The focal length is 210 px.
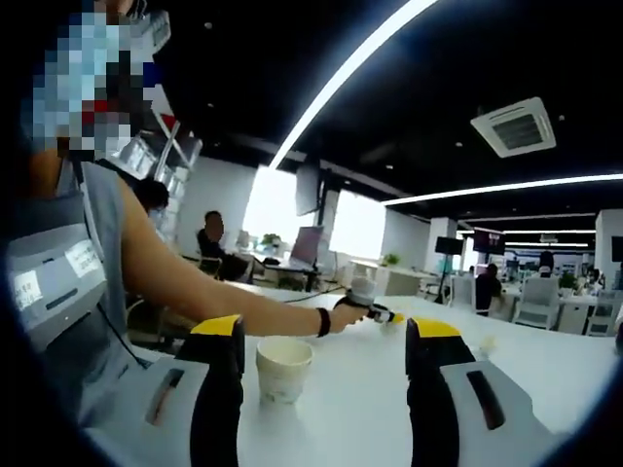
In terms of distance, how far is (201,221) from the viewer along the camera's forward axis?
4.277 m

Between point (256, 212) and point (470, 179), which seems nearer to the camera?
point (470, 179)

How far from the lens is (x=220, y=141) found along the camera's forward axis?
3.827 m

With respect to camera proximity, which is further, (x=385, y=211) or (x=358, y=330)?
(x=385, y=211)

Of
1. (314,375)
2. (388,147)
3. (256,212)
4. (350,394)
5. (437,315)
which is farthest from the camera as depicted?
(256,212)

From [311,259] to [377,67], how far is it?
2.078 metres

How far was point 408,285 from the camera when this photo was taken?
3.845 meters

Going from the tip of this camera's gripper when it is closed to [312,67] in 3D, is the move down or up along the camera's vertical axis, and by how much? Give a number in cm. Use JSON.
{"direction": "up", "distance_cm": 188.3}

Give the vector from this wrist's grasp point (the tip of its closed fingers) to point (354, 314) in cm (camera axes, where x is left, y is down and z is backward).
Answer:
(-7.5, 16.5, -35.9)

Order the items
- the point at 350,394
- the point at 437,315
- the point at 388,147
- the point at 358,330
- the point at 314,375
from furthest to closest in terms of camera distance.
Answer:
the point at 388,147
the point at 437,315
the point at 358,330
the point at 314,375
the point at 350,394

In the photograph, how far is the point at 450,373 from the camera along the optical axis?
4.8 centimetres

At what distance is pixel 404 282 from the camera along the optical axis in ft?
12.552

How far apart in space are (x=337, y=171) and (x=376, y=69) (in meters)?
3.094

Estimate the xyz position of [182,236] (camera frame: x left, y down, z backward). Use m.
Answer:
(3.249, 0.213, -4.066)

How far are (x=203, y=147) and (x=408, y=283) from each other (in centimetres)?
548.2

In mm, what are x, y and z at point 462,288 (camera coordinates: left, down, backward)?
(-1567, 670, -1817)

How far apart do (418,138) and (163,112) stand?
13.182 feet

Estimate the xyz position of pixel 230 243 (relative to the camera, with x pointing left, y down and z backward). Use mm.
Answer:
(2097, 367, -4452)

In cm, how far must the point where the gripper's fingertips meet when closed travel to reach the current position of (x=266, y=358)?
13.1

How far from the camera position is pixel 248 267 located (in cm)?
220.9

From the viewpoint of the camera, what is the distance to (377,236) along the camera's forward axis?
591.2 centimetres

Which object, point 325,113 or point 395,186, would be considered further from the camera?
point 395,186

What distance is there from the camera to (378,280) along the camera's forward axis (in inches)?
162.70

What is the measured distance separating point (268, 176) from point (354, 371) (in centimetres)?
505.6

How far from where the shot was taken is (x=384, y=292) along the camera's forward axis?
380.0 cm

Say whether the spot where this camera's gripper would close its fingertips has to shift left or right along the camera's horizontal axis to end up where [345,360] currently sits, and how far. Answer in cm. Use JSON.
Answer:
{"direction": "right", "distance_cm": 4.2}

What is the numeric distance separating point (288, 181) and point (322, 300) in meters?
4.550
